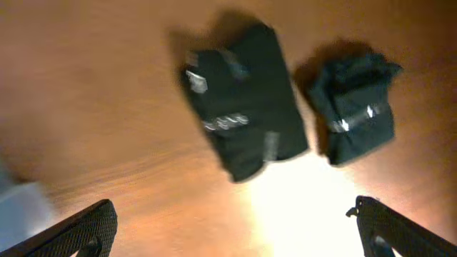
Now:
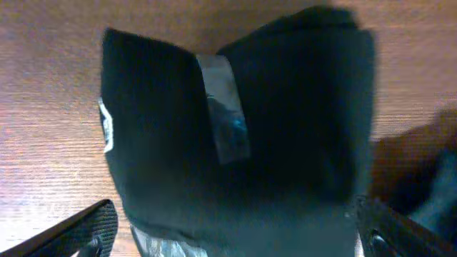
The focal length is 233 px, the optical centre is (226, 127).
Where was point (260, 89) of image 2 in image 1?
[239, 53]
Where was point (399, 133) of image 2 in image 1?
[301, 60]
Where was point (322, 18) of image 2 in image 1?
[251, 26]
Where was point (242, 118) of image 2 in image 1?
[237, 64]
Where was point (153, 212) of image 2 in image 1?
[219, 102]
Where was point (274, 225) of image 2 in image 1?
[258, 95]
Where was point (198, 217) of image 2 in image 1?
[233, 99]
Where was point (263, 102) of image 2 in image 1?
[242, 57]
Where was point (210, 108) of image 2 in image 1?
[226, 63]
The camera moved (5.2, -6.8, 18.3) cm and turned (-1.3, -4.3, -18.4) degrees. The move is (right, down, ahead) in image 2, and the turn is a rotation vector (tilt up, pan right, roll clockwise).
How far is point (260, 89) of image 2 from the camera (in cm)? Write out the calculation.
Match in image 1: (239, 53)
Lens distortion: small
Corrected for the turn = (239, 53) rotated by (1.3, 4.3, 18.4) degrees = (281, 57)
Parallax in y = 57 - 89 = -32 px
Pixels from centre = 57 - 127 = -70 px
Depth = (focal length * move down - pixels from centre * move ahead) / parallax = (233 * (-6.8) - (-70) * 18.3) / (-32) = (-1584.4 - (-1281)) / (-32) = -303.4 / (-32) = 9.5 cm
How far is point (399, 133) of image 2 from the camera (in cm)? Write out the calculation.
Match in image 1: (301, 60)
Lens distortion: small
Corrected for the turn = (301, 60) rotated by (1.3, 4.3, 18.4) degrees = (340, 83)
Parallax in x = 340 - 399 = -59 px
Pixels from centre = 340 - 226 = 114 px
Depth = (focal length * move right - pixels from centre * move ahead) / parallax = (233 * 5.2 - 114 * 18.3) / (-59) = (1211.6 - 2086.2) / (-59) = -874.6 / (-59) = 14.8 cm
